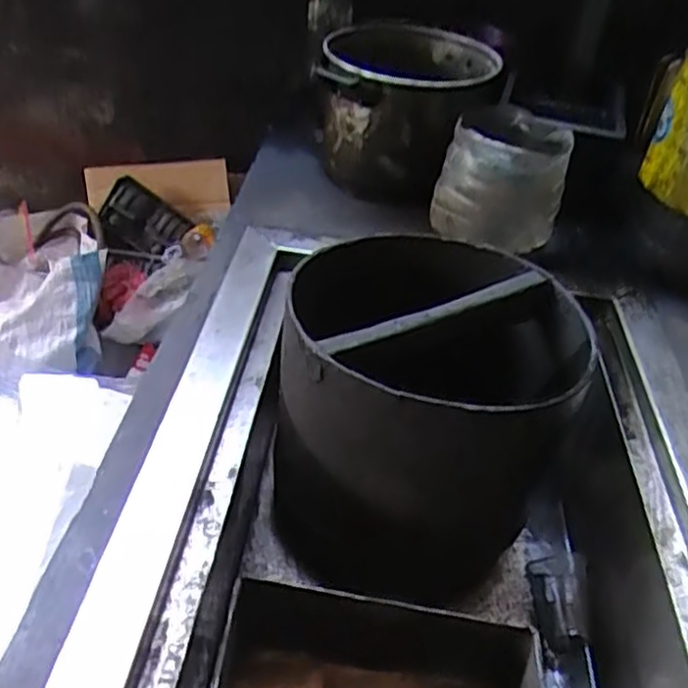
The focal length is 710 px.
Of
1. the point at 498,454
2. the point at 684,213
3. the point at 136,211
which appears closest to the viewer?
the point at 498,454

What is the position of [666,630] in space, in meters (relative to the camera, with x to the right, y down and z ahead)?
(0.275, 0.244, 0.604)

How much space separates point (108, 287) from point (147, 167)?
0.29 m

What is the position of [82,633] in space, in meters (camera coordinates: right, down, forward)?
(-0.288, 0.319, 0.783)

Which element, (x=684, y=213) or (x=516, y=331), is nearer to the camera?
(x=516, y=331)

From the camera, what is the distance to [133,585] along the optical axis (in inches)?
31.34

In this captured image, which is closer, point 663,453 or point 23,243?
point 663,453

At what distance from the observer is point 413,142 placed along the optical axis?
983 millimetres

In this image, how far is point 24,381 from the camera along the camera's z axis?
48.65 inches

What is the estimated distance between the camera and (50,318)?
137.4cm

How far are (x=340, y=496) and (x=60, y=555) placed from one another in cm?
28.2

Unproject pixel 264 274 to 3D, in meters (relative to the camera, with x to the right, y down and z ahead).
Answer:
(-0.098, -0.085, 0.870)

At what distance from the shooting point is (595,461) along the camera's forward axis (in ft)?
2.79

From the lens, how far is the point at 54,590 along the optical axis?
517 millimetres

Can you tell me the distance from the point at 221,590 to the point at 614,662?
0.39m

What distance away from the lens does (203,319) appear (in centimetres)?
77.1

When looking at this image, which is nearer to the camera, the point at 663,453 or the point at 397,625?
the point at 397,625

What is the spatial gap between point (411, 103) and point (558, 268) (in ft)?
0.95

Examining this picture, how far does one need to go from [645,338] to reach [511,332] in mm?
225

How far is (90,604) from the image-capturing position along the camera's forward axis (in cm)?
78.3

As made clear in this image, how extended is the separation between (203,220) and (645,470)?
990mm

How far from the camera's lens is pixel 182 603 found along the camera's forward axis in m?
0.55

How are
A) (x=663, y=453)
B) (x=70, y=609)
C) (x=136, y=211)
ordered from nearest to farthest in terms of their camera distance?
(x=70, y=609) < (x=663, y=453) < (x=136, y=211)
